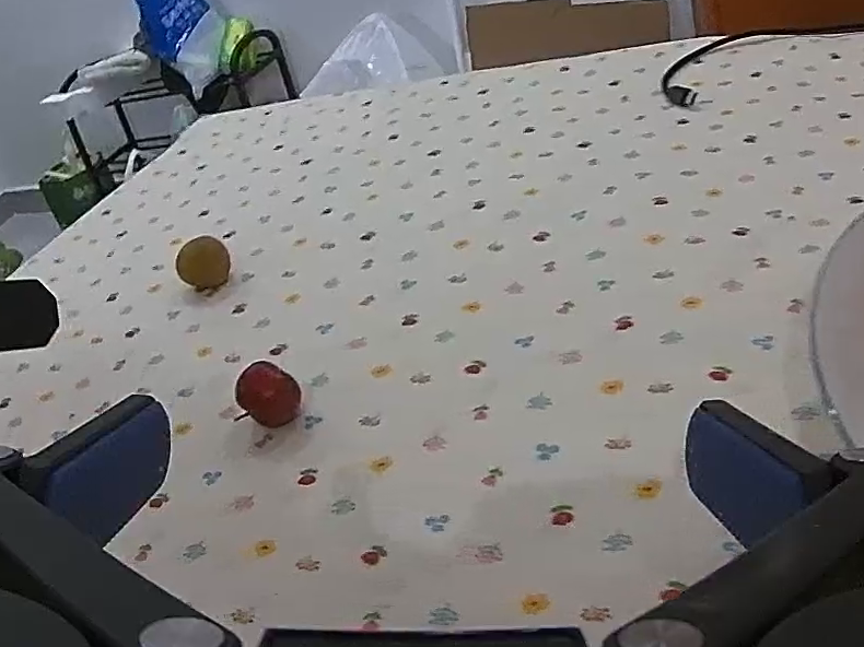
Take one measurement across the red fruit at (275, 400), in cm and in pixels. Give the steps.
True span ≈ 2.5 cm
Edges: (243, 371), (295, 418)
Apparent span = √((295 − 243)² + (418 − 371)²) = 70 px
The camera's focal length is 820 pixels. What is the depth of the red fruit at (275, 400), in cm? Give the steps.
Depth = focal length × true span / apparent span = 820 × 2.5 / 70 = 29.3 cm
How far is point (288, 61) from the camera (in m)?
2.03
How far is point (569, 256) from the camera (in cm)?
34.7
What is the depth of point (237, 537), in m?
0.25
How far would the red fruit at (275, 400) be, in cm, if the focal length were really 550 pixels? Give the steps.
Depth = focal length × true span / apparent span = 550 × 2.5 / 70 = 19.6 cm
